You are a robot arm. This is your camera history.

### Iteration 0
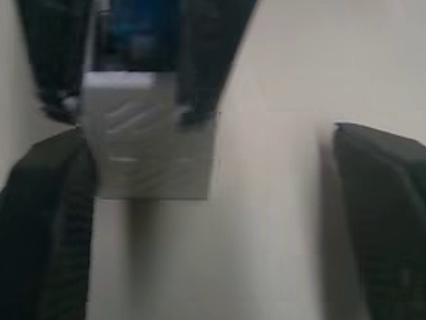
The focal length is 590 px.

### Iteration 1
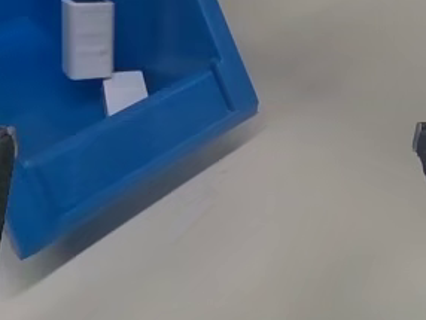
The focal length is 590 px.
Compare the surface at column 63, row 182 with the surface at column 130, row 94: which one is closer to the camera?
the surface at column 63, row 182

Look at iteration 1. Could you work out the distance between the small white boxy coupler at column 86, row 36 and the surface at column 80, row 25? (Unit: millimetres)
6 millimetres

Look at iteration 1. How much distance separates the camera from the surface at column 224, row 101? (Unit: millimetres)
271 millimetres

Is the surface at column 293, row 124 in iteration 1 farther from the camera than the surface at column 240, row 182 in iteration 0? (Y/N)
Y

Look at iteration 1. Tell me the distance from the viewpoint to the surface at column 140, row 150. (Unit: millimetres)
242 millimetres

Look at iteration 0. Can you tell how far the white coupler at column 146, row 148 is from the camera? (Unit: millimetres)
88 millimetres

